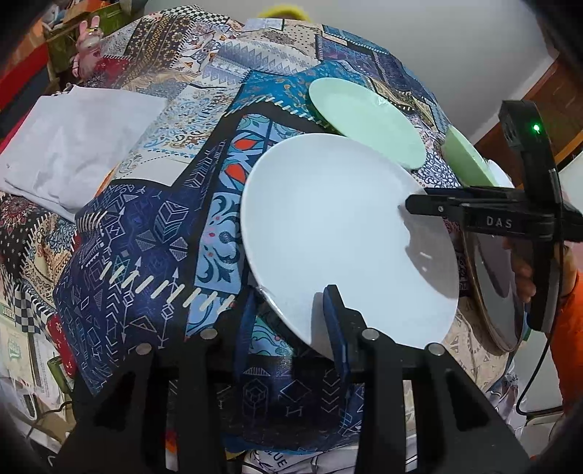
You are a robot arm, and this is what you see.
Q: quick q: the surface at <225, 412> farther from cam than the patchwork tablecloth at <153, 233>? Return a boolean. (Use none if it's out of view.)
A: false
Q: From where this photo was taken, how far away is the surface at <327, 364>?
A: 11.1 cm
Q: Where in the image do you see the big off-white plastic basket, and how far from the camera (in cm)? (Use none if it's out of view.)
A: none
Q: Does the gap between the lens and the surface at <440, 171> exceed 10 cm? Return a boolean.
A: true
